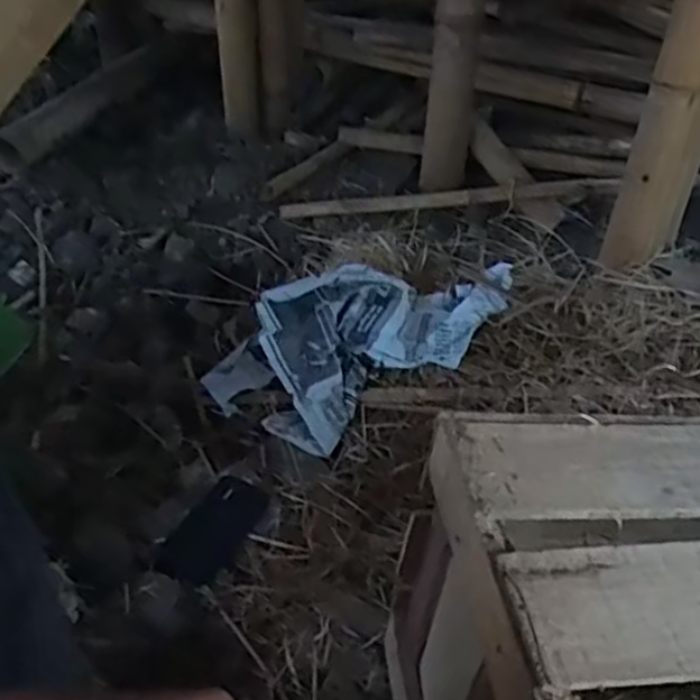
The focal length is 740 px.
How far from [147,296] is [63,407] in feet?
0.905

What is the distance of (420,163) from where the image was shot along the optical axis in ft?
5.840

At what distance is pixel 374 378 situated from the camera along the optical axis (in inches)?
46.44

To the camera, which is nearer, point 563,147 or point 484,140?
point 484,140

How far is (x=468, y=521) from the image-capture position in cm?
52.5

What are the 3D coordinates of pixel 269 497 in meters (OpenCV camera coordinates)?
(-0.113, 0.207, 1.035)

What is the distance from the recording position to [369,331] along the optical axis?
1.189 m

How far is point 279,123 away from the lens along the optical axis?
1.878 meters

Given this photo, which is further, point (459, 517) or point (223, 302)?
point (223, 302)

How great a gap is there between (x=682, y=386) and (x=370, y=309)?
1.650 feet

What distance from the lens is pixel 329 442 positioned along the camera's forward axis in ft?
3.586

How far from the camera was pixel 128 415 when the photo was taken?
1082 mm

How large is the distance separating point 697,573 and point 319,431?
66.6 centimetres

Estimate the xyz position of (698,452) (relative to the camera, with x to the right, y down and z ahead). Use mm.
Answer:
(274, 81, 581)

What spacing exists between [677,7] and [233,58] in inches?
40.05

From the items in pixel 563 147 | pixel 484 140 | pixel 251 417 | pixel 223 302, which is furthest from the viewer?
pixel 563 147

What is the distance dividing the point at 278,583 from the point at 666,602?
0.552 meters

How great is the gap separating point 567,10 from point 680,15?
2.070 ft

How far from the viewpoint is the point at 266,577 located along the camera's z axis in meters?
0.938

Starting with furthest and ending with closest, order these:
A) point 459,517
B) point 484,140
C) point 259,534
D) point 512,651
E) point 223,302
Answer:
1. point 484,140
2. point 223,302
3. point 259,534
4. point 459,517
5. point 512,651

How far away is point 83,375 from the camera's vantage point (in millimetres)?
1194

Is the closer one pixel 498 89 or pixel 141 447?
pixel 141 447

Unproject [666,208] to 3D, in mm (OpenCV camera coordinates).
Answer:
(569, -255, 1322)
